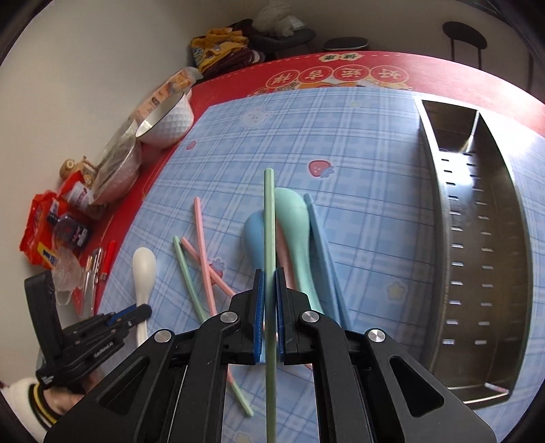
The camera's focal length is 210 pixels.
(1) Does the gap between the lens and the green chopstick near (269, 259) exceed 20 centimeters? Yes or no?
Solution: No
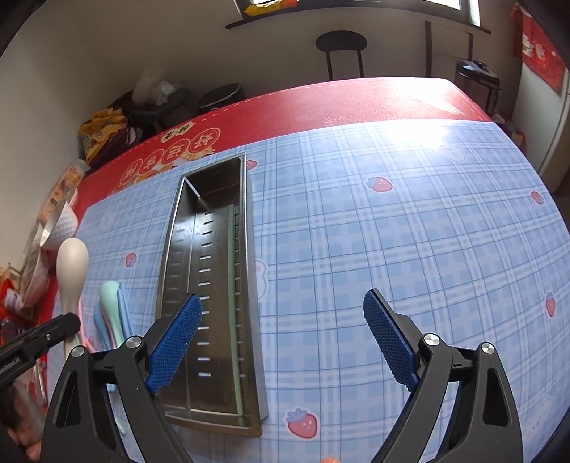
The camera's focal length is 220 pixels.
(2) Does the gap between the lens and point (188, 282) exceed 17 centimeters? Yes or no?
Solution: Yes
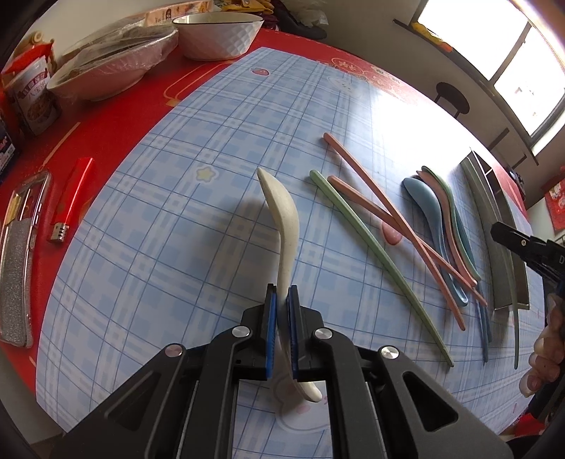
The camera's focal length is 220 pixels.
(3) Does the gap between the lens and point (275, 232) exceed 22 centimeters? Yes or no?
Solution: No
